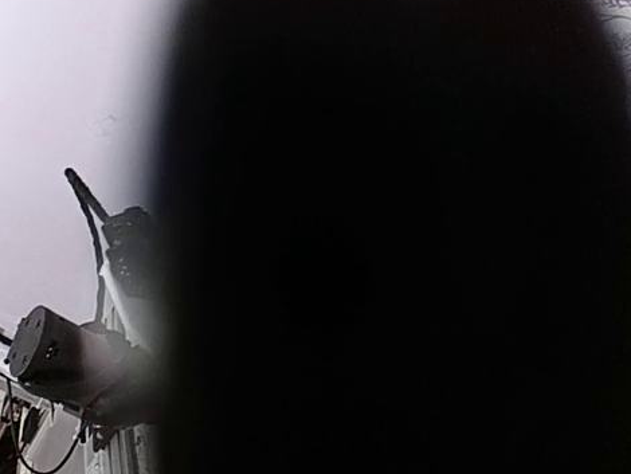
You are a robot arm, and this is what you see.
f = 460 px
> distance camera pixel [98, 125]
64.7 centimetres
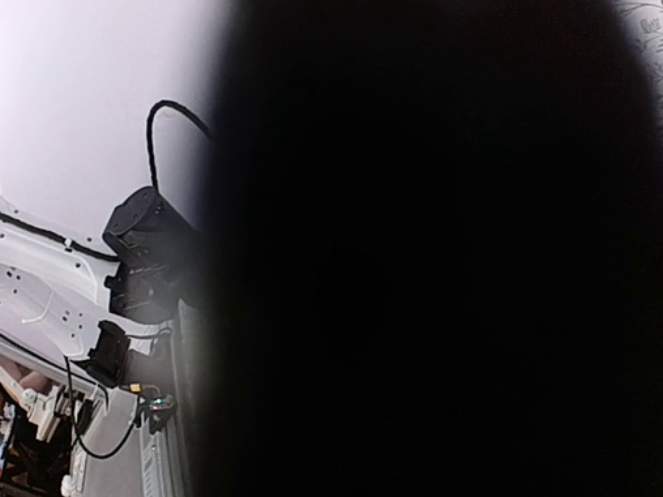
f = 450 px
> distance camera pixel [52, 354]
82.2 centimetres
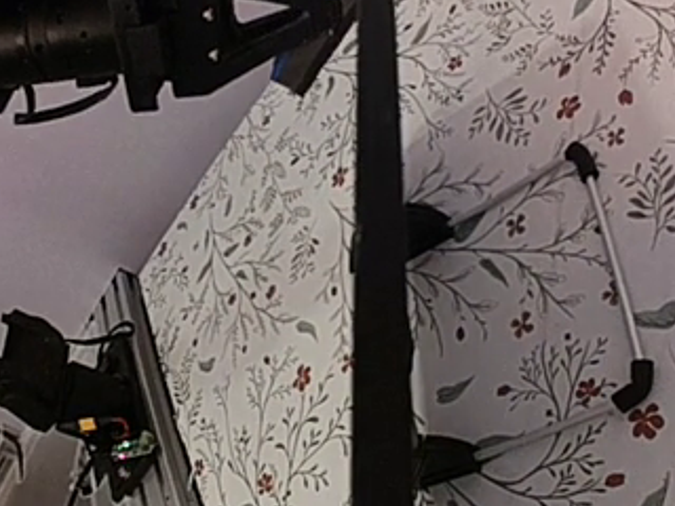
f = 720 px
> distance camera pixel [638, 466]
28.0 centimetres
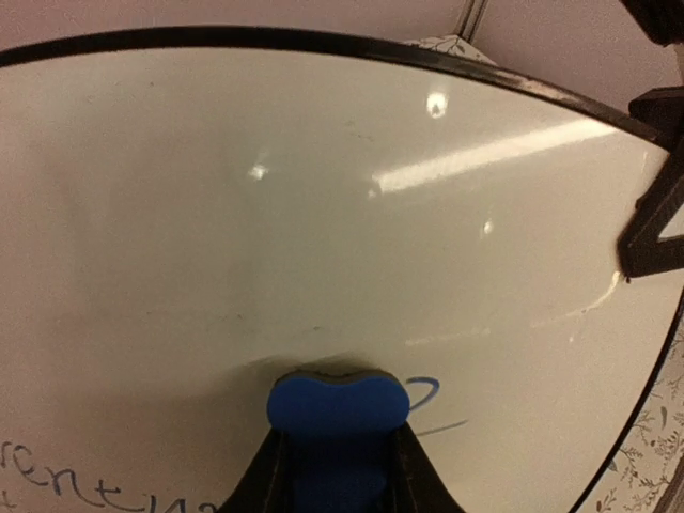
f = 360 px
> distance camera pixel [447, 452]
11.0 centimetres
